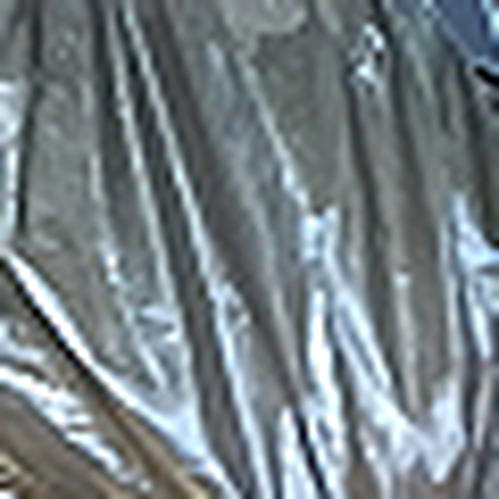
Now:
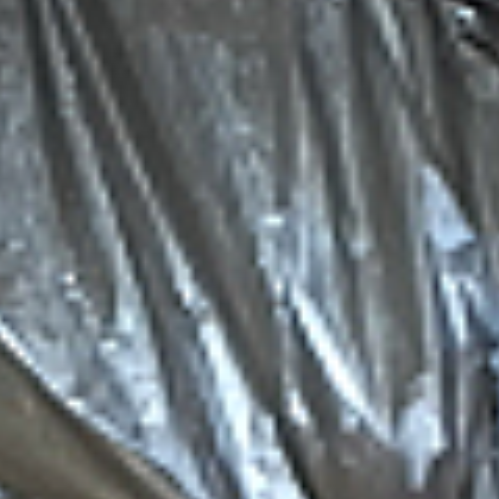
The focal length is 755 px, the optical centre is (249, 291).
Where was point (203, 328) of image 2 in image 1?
moved
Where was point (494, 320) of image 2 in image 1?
moved
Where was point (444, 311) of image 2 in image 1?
moved
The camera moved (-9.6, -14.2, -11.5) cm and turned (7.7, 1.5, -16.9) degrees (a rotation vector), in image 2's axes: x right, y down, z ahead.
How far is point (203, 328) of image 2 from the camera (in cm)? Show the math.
Same point in image 1: it moved, so can't triangulate
Estimated depth ≈ 12.9 cm
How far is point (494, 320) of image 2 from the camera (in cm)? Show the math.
Same point in image 1: it moved, so can't triangulate
Estimated depth ≈ 13.3 cm
